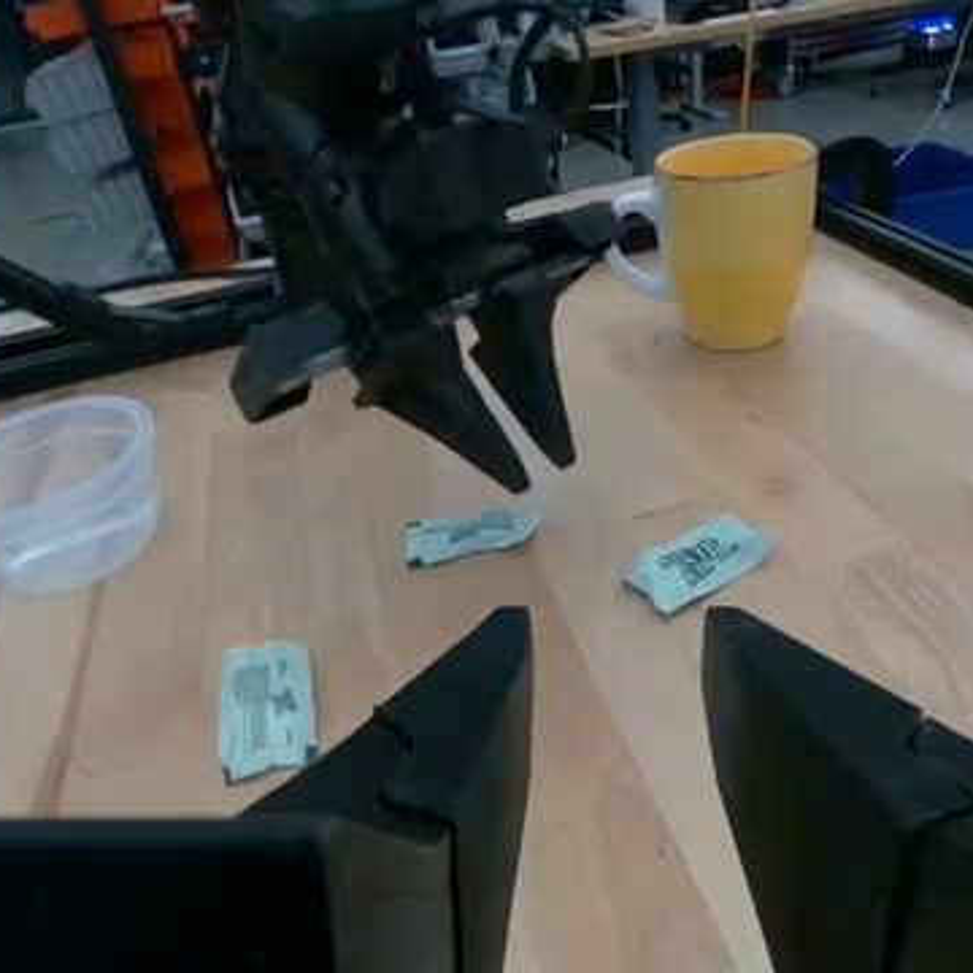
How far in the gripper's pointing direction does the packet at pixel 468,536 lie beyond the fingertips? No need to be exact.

approx. 25 cm

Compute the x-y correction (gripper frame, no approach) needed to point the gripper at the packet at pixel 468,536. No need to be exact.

left 4 cm, then down 10 cm

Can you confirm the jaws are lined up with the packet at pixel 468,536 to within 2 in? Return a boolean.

false

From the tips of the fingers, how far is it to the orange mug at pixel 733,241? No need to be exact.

approx. 38 cm

